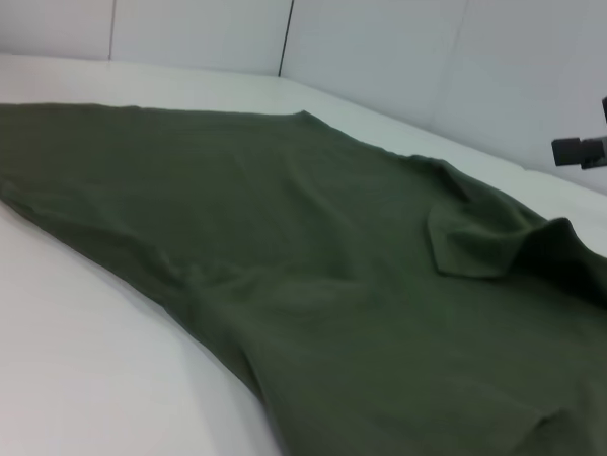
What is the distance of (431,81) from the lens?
1.086 metres

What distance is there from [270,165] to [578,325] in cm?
34.2

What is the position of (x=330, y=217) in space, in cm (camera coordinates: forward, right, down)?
(51.8, 2.3, -0.9)

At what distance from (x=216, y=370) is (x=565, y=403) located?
0.193 m

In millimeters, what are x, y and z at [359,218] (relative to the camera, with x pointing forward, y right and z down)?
(550, 50, -9)

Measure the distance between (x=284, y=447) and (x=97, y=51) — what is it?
928mm

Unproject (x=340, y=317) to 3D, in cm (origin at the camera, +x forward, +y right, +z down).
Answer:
(36.4, 2.2, 5.3)

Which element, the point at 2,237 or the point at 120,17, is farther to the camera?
the point at 120,17

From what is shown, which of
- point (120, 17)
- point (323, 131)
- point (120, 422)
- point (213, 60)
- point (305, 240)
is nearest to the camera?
point (120, 422)

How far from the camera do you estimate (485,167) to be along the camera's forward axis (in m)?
0.903

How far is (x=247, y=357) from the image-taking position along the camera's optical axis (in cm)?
30.6

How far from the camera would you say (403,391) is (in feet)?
1.031

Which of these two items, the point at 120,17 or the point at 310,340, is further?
the point at 120,17

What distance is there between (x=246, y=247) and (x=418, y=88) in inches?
29.96

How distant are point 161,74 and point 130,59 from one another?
0.085 metres

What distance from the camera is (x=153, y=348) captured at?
309 millimetres

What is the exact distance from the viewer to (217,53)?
120.7cm

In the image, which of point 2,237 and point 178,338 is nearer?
point 178,338

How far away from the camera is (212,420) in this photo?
0.270 m

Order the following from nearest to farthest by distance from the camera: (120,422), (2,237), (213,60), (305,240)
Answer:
(120,422), (2,237), (305,240), (213,60)

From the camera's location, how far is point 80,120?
0.654 meters

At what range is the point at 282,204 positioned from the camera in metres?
0.543

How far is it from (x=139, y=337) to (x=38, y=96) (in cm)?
51.7
